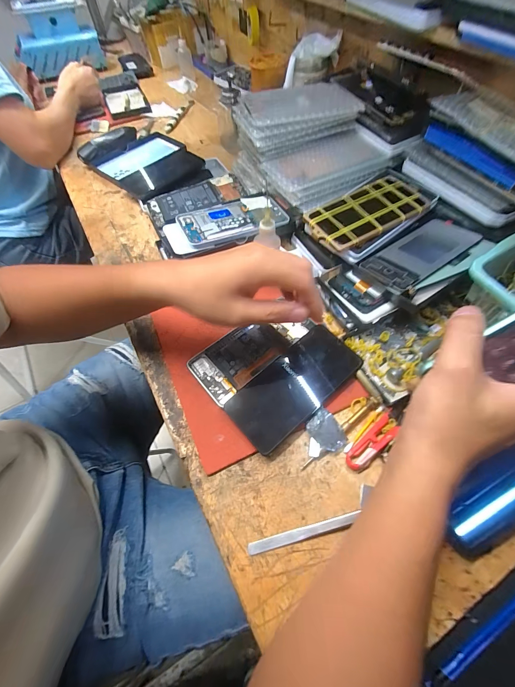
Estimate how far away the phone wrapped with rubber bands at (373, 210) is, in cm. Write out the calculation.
Edge pixels: (314, 239), (415, 189)
Real size ≈ 15.8 cm
Size in the image = √((415 − 314)² + (239 − 189)²) = 113 px
Focal length ≈ 280 px
Depth = focal length × real size / size in the image = 280 × 15.8 / 113 = 39.2 cm
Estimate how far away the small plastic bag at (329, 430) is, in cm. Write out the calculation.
Edge pixels: (312, 417), (343, 449)
Real size ≈ 4.7 cm
Size in the image = √((343 − 312)² + (449 − 417)²) = 45 px
Depth = focal length × real size / size in the image = 280 × 4.7 / 45 = 29.2 cm
